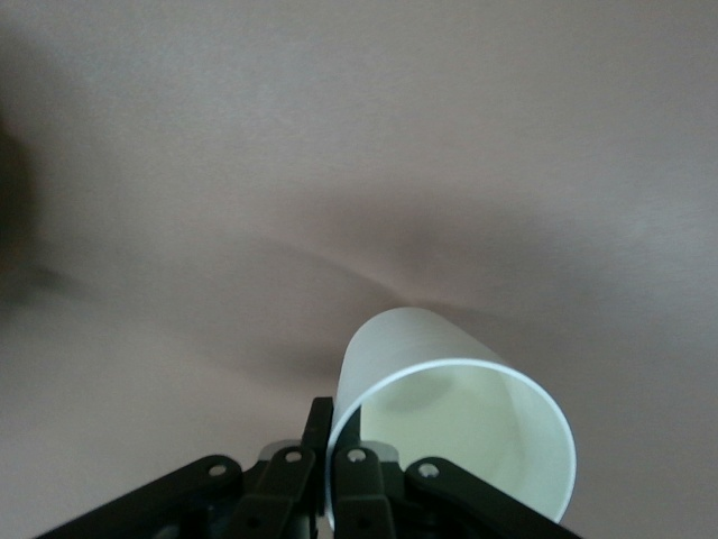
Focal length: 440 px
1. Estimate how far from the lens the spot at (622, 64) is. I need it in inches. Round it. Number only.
8
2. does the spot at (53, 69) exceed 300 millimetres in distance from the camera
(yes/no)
No
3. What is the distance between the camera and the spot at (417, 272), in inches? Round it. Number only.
9
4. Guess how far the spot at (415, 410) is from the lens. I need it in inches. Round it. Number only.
9
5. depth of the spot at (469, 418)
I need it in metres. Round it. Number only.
0.20
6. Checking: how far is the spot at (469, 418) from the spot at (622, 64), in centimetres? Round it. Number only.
18
